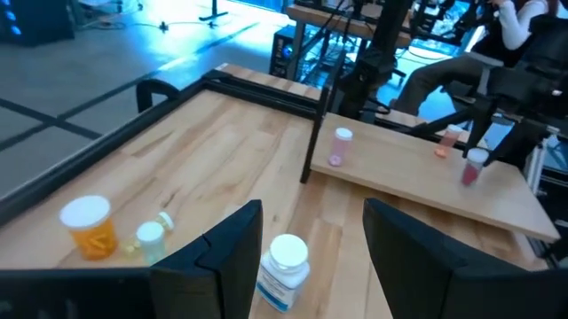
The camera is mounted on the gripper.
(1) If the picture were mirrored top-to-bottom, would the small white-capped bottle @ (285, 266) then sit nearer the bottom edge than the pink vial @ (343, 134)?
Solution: no
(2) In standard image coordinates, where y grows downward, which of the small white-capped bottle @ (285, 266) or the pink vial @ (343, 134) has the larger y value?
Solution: the small white-capped bottle
